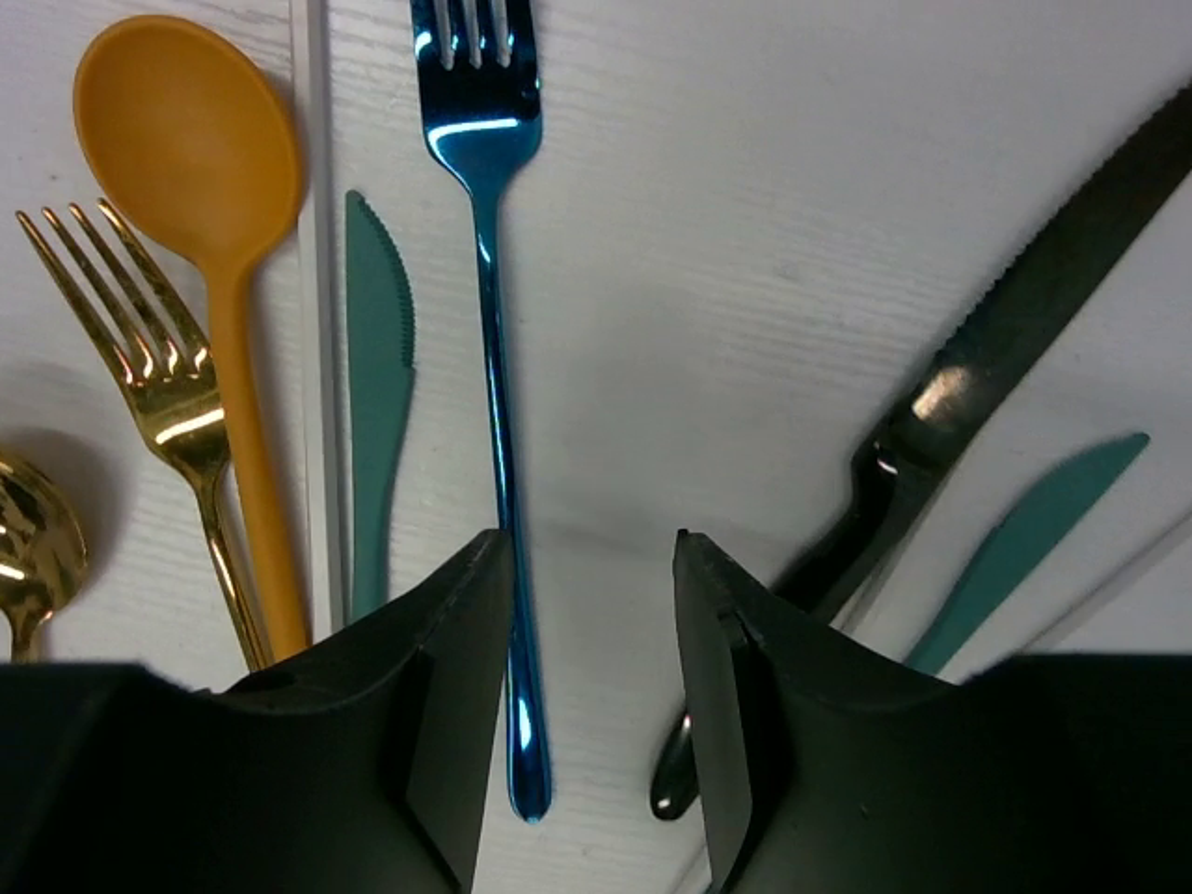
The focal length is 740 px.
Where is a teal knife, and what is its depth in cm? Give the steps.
Position in the image: (379, 287)
Edges: (350, 405), (410, 404)
Apparent size = sqrt((410 - 350)^2 + (405 - 404)^2) = 60 px
Physical size: about 1.3 cm
Depth = focal length * physical size / apparent size = 740 * 1.3 / 60 = 16.0 cm
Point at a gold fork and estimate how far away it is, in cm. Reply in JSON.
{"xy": [162, 373], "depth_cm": 15.6}
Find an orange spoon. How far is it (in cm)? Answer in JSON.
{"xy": [189, 138], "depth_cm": 13.4}
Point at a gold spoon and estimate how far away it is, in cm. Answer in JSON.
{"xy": [43, 548], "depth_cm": 15.4}
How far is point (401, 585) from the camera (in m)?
0.174
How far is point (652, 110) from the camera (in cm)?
14.5
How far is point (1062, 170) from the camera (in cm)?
14.8
